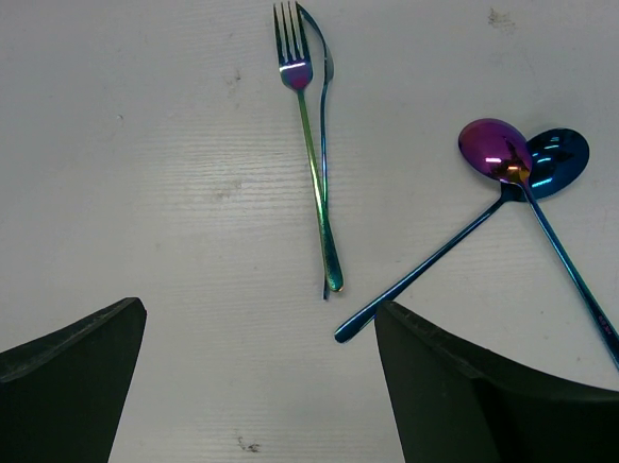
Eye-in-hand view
Suppose the picture is drawn on a screen starting at its bottom row. Which shows up first, the purple spoon seen at [492, 146] or the fork seen at [294, 61]?

the purple spoon

Hit the purple spoon seen at [492, 146] sideways toward the farthest side edge of the frame. Which way is that, left or right?

left

Which way, right or left, is the correct direction to pan the camera to centre the purple spoon seen at [492, 146]?

right

If y increases upward from the bottom of the image, is the y of the fork seen at [294, 61] minus the y of the purple spoon seen at [492, 146] negative or positive?

positive

